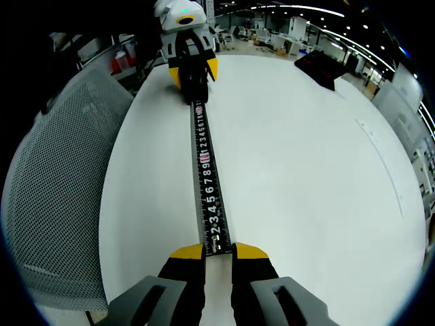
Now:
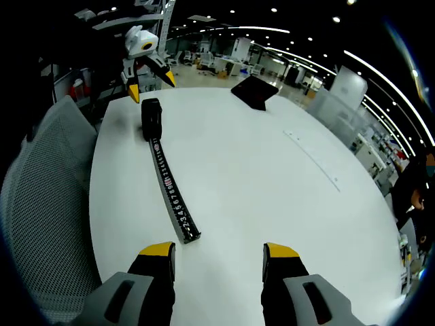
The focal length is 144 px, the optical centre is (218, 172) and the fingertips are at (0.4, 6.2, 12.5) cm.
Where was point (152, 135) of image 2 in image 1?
[196, 97]
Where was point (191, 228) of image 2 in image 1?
[221, 237]
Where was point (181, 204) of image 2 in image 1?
[216, 195]
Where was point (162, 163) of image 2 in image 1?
[202, 130]
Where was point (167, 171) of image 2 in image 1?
[207, 142]
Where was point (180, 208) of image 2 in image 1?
[213, 201]
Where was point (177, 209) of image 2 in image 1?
[208, 202]
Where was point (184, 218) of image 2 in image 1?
[216, 218]
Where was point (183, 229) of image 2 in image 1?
[209, 236]
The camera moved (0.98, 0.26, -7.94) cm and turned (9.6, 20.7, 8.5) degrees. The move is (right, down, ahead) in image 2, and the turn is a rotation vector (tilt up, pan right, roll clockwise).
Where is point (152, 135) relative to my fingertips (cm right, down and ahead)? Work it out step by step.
Same point in image 1: (196, 97)
Lens distortion: too large to triangulate
Depth by eye ≈ 29.3 cm
Right of the camera ≈ -14.8 cm
Down from the camera ≈ -8.5 cm
From the fingertips = (right, down, depth) - fingertips = (-14.8, -8.5, 29.3) - (0.4, 6.2, 12.5) = (-15.2, -14.7, 16.8) cm
Is that point where the fingertips would close? no
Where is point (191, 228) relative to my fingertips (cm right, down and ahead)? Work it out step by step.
Same point in image 1: (221, 237)
Lens distortion: small
With the camera's turn undone = (221, 237) rotated by (-9.6, -20.7, -8.5) degrees = (178, 276)
Shift in y = 276 - 228 = 48 px
Pixels from centre = 276 - 172 = 104 px
Depth = (focal length · move down - pixels from centre · move ahead) / shift = (144 · 0.26 - 104 · (-7.94)) / 48 = (37.44 - (-825.76)) / 48 = 863.2 / 48 = 18.0 cm
Right of the camera ≈ -3.6 cm
Down from the camera ≈ 7.4 cm
From the fingertips = (right, down, depth) - fingertips = (-3.6, 7.4, 18.0) - (0.4, 6.2, 12.5) = (-4.0, 1.2, 5.5) cm
Is that point where the fingertips would close? no
